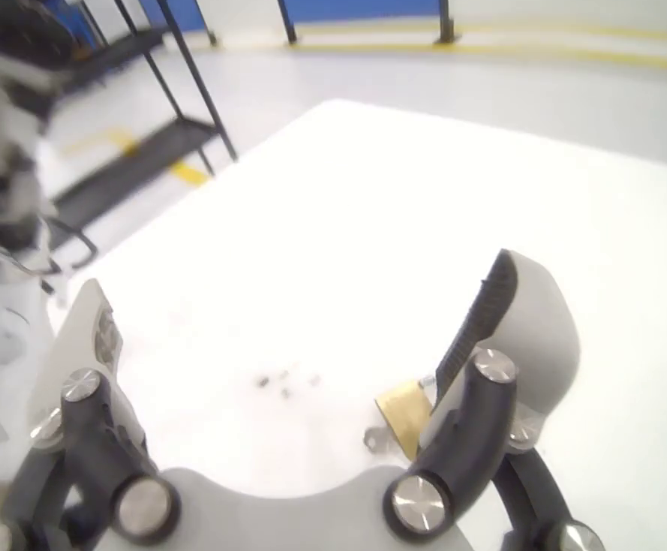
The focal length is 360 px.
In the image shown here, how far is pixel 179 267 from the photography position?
44.3 cm

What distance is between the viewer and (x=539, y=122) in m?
1.462

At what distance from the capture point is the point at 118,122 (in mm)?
2662

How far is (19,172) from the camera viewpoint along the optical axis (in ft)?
0.764

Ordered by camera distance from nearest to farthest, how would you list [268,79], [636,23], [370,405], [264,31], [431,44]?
[370,405]
[636,23]
[431,44]
[268,79]
[264,31]

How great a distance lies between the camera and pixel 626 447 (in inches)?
9.18

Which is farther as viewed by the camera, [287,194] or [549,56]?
[549,56]

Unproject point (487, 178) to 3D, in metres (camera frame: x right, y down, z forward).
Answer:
(0.172, -0.110, 0.418)

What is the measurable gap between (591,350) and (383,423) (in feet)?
0.525

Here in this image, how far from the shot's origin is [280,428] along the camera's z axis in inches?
11.24

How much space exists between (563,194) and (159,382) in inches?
17.41

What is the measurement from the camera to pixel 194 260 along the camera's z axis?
1.462 feet

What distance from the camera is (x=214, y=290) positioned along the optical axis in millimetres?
401

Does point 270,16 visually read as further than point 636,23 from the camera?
Yes

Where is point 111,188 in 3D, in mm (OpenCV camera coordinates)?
(-762, -297, 1143)

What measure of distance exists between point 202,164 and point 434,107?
119.9cm

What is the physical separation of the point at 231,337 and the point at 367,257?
16.2cm

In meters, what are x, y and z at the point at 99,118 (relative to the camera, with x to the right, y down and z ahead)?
(-2.103, -1.416, 2.936)

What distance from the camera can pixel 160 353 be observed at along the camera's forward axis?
0.361 meters

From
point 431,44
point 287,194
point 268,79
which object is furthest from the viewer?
point 268,79

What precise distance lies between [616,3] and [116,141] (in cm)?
298.8

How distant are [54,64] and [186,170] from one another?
5.927 ft
